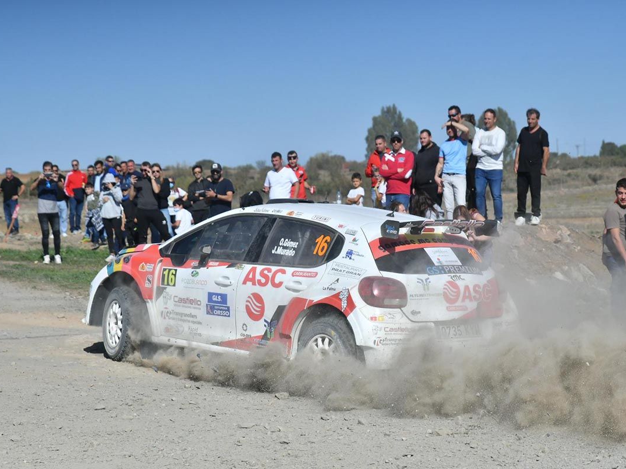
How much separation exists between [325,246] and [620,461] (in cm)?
318

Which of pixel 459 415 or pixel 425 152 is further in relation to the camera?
pixel 425 152

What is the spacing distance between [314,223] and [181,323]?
6.06 feet

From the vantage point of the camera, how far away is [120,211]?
18523 mm

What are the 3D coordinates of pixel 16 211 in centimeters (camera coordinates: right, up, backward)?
(-851, 67, -2456)

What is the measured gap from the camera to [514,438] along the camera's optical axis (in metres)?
5.90

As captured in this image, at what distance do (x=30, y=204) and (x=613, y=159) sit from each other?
138ft

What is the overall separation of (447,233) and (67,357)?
4554 mm

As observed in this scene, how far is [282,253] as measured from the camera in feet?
25.9

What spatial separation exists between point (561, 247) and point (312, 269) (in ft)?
35.0

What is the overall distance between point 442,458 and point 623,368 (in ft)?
5.24

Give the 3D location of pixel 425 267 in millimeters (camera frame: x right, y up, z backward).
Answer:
(961, -284, -7278)

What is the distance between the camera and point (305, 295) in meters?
7.41

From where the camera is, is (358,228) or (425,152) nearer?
(358,228)

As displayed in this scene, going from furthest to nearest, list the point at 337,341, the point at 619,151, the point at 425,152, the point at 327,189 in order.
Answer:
the point at 619,151 > the point at 327,189 > the point at 425,152 > the point at 337,341

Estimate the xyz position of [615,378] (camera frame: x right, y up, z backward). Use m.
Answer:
(2.15, -1.03, -6.02)

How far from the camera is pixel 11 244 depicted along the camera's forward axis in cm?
2359

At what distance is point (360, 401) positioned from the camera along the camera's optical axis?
6.76 m

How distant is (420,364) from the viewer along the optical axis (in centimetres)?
682

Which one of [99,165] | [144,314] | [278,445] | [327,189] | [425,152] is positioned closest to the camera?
[278,445]

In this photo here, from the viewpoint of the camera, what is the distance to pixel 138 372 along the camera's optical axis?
8.57m

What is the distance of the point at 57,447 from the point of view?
5.85 m

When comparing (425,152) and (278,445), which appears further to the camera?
(425,152)
